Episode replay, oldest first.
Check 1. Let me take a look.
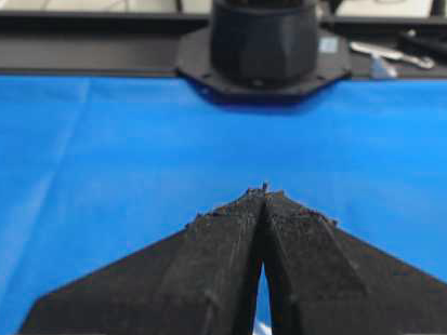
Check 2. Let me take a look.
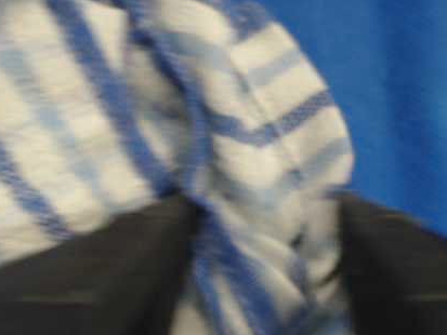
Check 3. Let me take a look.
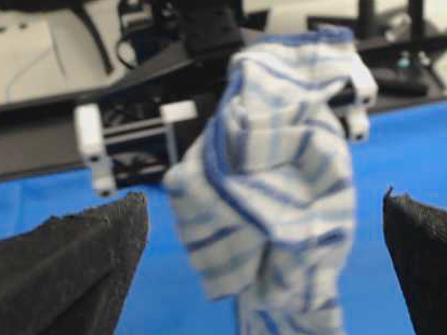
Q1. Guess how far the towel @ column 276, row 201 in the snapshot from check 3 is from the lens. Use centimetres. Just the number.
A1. 23.6

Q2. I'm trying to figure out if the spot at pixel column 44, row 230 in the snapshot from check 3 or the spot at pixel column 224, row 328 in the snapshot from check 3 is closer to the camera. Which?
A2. spot at pixel column 44, row 230 in the snapshot from check 3

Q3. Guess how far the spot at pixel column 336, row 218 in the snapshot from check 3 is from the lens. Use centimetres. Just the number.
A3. 23.4

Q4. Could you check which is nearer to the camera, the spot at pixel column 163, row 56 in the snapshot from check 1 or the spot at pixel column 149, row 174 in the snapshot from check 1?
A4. spot at pixel column 149, row 174 in the snapshot from check 1

